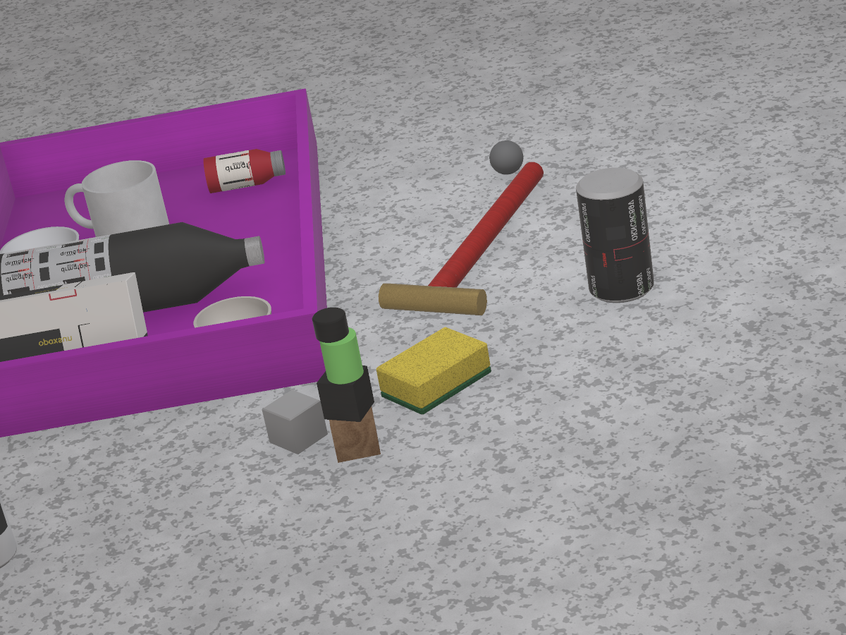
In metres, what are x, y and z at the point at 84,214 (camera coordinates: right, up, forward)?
(-0.412, 0.125, 2.203)

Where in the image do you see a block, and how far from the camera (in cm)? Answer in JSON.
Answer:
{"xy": [345, 398], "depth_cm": 160.3}

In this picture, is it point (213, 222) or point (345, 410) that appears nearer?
point (345, 410)

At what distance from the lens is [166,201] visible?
7.216 ft

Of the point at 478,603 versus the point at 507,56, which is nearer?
the point at 478,603

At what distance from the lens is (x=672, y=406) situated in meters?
1.626

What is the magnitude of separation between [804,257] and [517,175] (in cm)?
37.1

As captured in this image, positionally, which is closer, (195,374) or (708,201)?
(195,374)

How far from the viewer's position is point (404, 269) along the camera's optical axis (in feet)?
6.389

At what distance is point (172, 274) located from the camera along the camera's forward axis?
1.894 m

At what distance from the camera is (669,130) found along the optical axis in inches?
84.90

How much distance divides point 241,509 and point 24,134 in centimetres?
106.1

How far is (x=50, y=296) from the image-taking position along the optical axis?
1.770 metres

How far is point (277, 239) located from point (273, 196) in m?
0.121

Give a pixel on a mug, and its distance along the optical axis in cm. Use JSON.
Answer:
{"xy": [120, 198], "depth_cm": 204.5}

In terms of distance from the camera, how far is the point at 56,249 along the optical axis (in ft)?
6.277

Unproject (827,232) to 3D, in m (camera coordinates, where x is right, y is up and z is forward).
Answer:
(0.418, 0.088, 1.869)

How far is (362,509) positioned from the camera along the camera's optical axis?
5.123ft

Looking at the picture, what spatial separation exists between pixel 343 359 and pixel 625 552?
30.9cm
